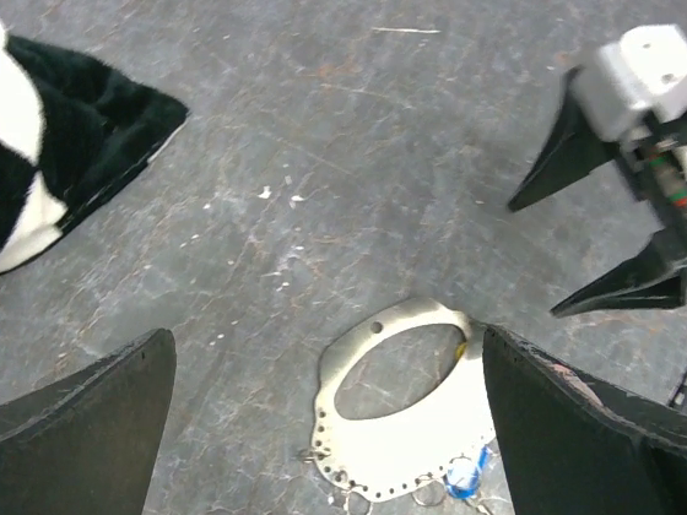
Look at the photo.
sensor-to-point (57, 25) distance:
16.8 inches
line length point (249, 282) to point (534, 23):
16.3 inches
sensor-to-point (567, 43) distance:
22.1 inches
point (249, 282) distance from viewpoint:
15.2 inches
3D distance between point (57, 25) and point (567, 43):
19.2 inches
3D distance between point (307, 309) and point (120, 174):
6.5 inches
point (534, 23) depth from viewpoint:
22.1 inches
